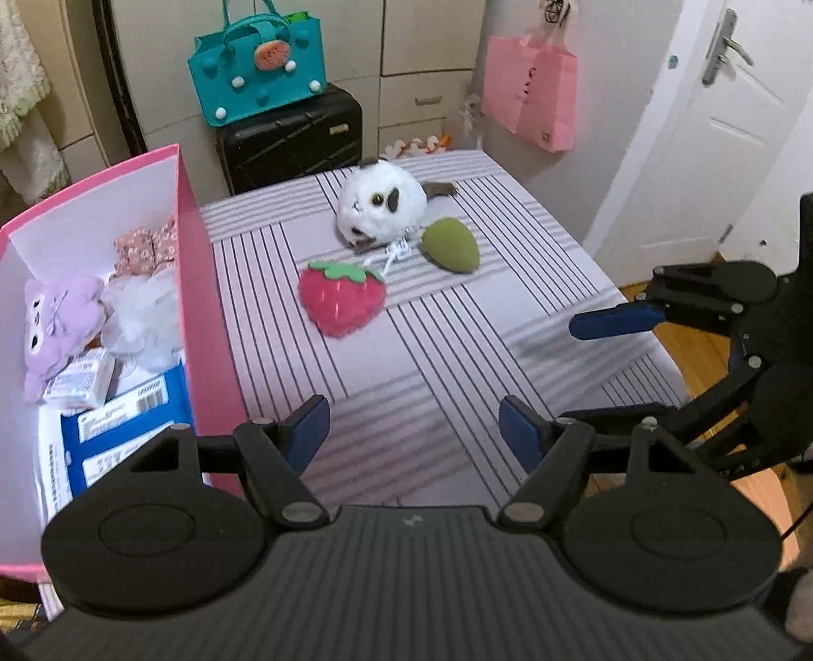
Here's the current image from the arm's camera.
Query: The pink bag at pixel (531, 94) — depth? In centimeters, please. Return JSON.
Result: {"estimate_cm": 82.5}
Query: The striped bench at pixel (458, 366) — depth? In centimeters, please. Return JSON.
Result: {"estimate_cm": 27.7}
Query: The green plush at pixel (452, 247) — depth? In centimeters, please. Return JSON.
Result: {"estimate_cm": 31.5}
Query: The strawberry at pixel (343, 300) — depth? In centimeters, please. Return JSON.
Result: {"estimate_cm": 26.4}
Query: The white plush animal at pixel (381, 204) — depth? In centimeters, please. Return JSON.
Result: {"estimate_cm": 29.6}
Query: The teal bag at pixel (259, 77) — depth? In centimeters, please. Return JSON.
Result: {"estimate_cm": 66.3}
